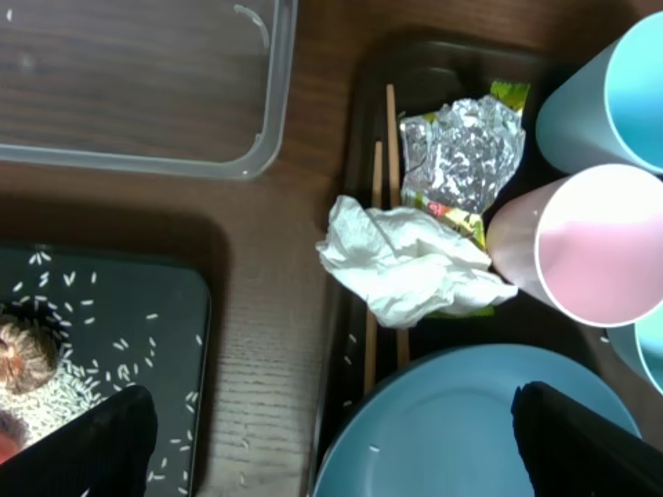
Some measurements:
Measured along the approach axis, the fingertips are short of the pink cup at [589, 236] by 16.4 cm.
Seen from the gripper's frame, the fingertips reach the black tray at [441, 68] by moving 6.6 cm right, 5.0 cm up and 23.5 cm forward.
My fingers reach the light blue cup at [651, 111] once I move 18.2 cm right, 3.1 cm up and 19.5 cm forward.
From the hand's current position, the white napkin at [410, 267] is to the right.
The left/right displacement of the pink cup at [589, 236] relative to the tool tip is 14.6 cm right.
